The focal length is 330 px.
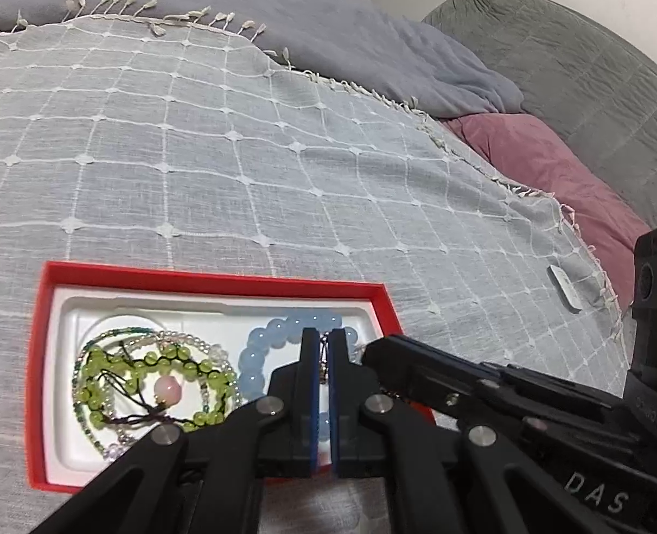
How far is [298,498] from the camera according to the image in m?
0.147

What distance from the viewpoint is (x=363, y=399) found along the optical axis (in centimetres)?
8.2

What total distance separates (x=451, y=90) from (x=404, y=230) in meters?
0.674

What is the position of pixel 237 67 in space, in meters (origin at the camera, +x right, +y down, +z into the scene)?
(-0.141, -0.311, 0.441)

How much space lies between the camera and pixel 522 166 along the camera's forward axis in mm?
669

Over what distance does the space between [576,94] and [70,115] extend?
49.68 inches

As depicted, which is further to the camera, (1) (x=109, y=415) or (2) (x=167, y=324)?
(2) (x=167, y=324)

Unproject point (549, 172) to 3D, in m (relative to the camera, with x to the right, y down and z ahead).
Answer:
(0.532, -0.221, 0.650)

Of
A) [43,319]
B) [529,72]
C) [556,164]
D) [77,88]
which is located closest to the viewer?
[43,319]

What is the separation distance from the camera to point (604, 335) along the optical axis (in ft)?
1.567

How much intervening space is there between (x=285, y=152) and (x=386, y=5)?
1966 mm

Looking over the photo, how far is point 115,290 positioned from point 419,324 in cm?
22.7

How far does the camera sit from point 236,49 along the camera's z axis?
45.2 cm

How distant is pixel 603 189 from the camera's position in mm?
637

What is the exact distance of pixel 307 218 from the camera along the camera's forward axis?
28.8 cm

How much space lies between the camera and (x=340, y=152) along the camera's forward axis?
36.5 centimetres

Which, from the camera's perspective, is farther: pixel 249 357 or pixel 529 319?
pixel 529 319
